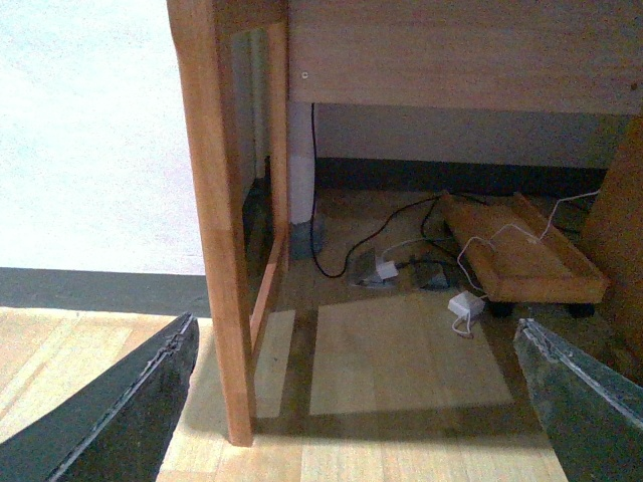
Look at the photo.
Q: Which is at a greater distance from the camera, the white adapter located at [464, 304] or the spot at [590, 425]?
A: the white adapter located at [464, 304]
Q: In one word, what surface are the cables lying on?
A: Floor
Q: What's the front-to-back distance from the spot at [187, 368] to the wheeled wooden stand located at [522, 256], relative to the camera in mm? A rough figure will do.
A: about 853 mm
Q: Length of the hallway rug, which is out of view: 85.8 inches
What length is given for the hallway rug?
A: 85.8 inches
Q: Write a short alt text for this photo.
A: Cables, adapters and a low wooden stand lie on the floor beneath a piece of wooden furniture.
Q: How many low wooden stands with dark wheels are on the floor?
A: There is one.
